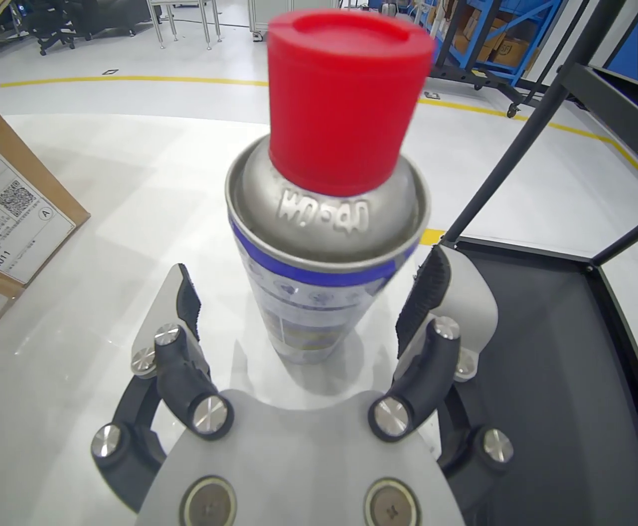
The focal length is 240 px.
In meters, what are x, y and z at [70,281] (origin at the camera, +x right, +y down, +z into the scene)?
(-0.229, 0.025, 0.216)

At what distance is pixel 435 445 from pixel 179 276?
199 millimetres

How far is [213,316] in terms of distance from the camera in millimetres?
205

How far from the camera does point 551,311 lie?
44.3cm

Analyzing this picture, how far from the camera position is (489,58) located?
2.44 metres

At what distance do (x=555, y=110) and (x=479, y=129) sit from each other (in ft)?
5.93

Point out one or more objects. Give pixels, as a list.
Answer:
- red cap (342,119)

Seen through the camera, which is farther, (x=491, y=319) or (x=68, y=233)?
(x=68, y=233)

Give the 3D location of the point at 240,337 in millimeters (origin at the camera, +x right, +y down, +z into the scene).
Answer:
(-58, 68, 196)

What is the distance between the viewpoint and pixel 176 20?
314.7 centimetres

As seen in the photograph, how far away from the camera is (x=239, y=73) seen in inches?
86.10

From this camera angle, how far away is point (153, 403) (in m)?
0.08

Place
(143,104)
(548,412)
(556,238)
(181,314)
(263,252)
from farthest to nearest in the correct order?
(143,104)
(556,238)
(548,412)
(181,314)
(263,252)

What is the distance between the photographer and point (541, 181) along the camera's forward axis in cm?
134.1

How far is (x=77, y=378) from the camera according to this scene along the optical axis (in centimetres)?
17.3

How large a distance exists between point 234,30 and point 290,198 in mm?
4331

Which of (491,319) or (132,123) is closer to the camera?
(491,319)

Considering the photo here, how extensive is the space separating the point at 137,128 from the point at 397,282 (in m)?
0.44
